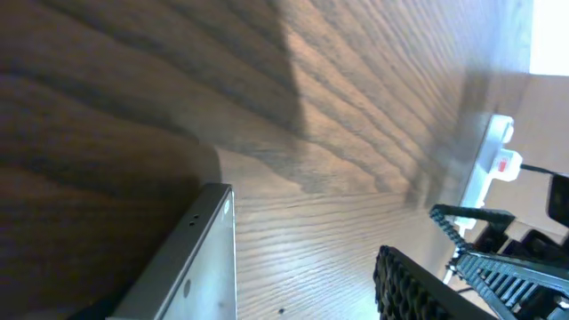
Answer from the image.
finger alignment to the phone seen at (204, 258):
left 2.0 cm, then up 1.8 cm
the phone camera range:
7.3 cm
